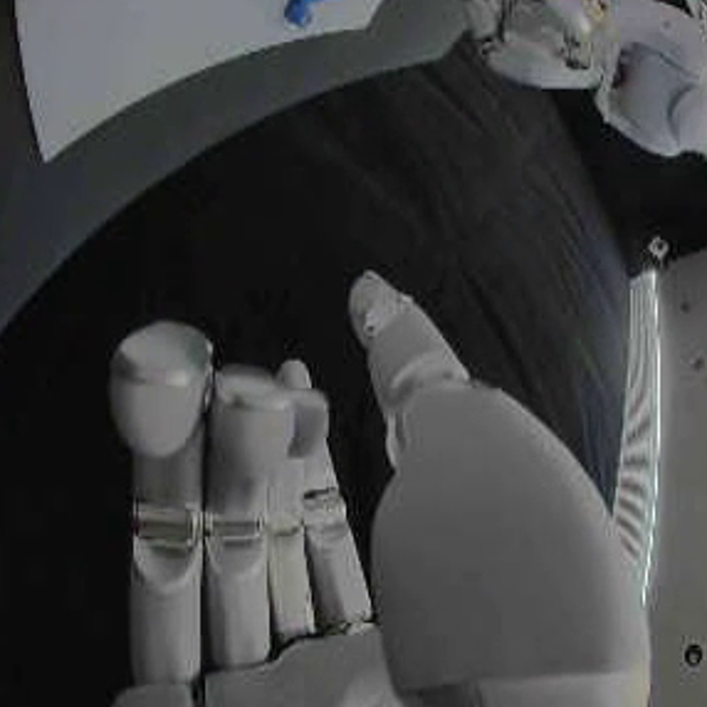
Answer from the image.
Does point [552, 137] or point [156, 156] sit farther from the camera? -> Point [552, 137].
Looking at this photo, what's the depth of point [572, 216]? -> 1.68 metres.
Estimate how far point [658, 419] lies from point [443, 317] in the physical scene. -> 1.46 metres.
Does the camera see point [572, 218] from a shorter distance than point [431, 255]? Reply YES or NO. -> NO.
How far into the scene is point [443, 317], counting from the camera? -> 0.89 metres.
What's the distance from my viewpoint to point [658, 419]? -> 1.30 metres.
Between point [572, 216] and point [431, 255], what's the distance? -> 1.36 metres.
